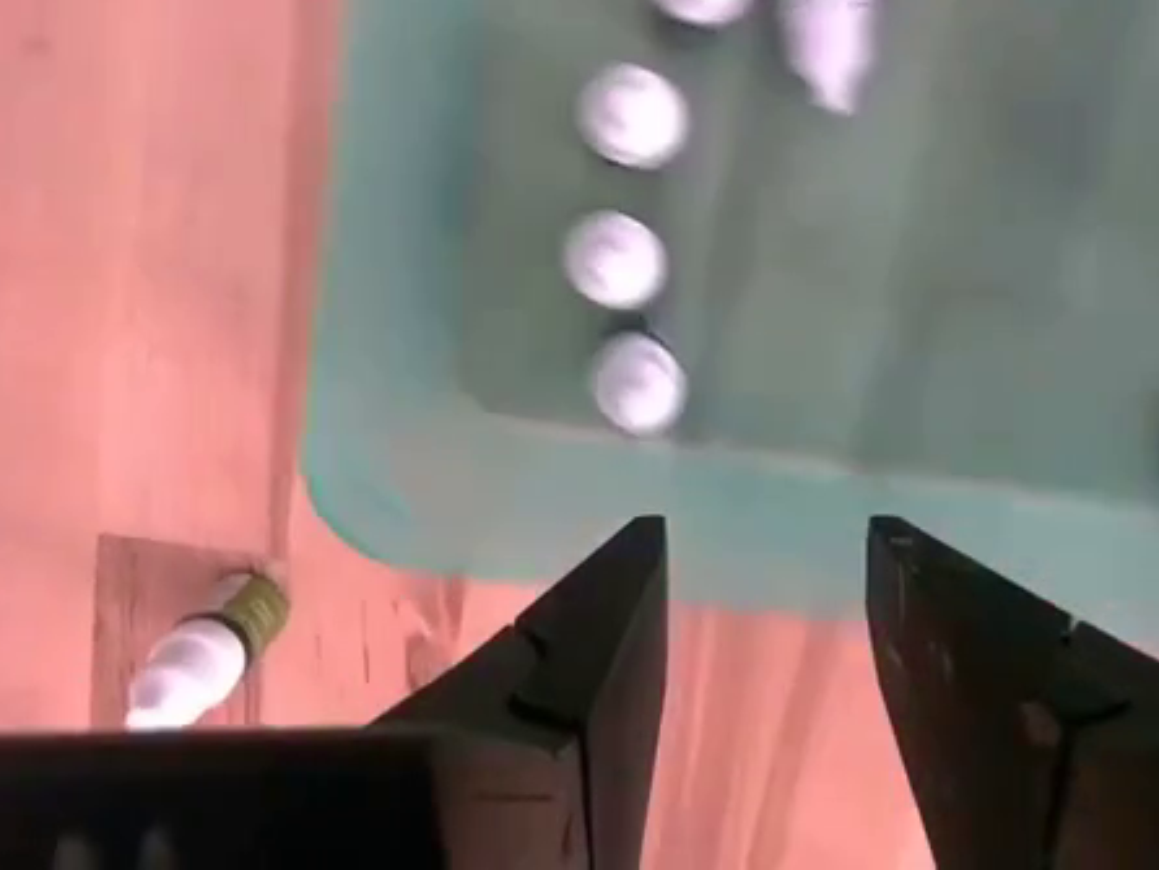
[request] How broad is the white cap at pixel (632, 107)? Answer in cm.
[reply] 2.1 cm
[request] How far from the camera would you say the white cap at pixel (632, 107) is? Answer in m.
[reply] 0.149 m
